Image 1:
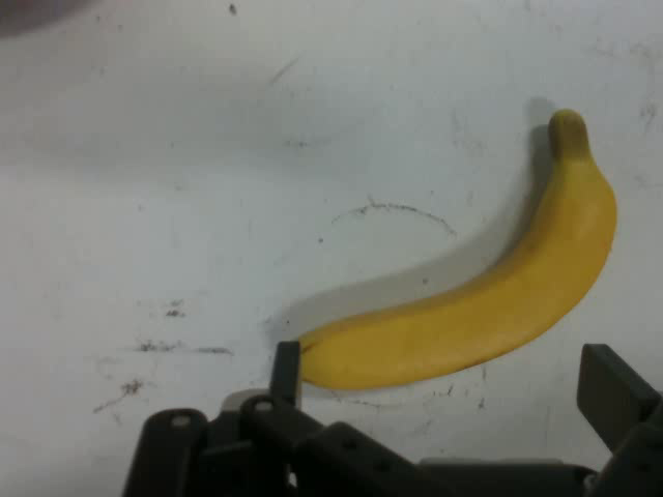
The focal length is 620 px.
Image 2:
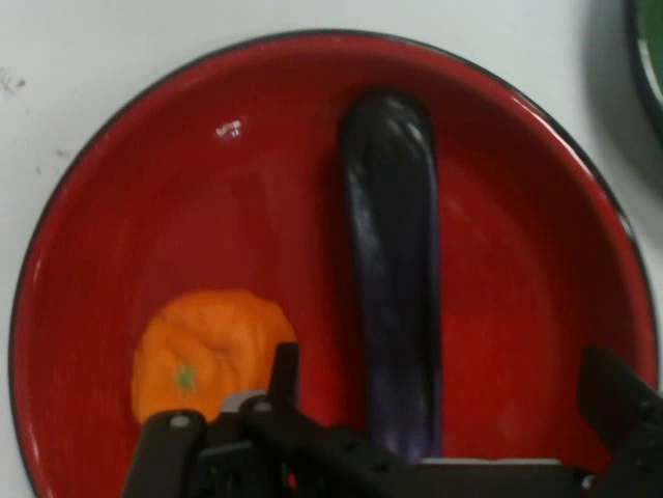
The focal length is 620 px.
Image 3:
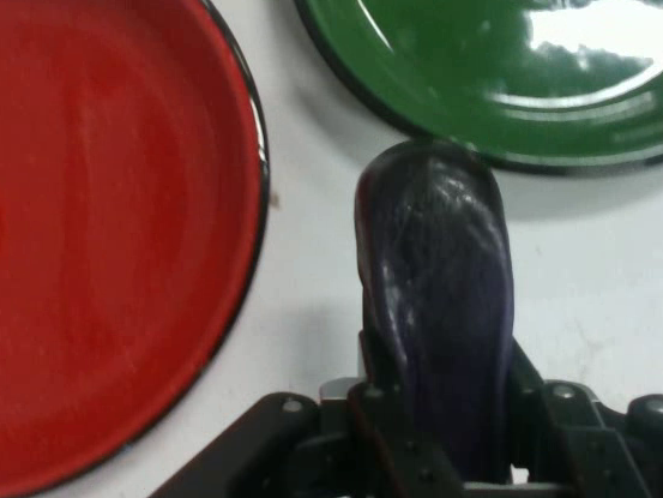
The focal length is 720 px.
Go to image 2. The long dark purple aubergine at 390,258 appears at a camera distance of 9.8 in.
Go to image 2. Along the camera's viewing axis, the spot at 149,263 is 11.2 in out.
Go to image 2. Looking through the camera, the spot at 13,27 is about 12.1 in away.
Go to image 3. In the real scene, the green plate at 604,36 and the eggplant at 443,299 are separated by 7.7 in, point to point.
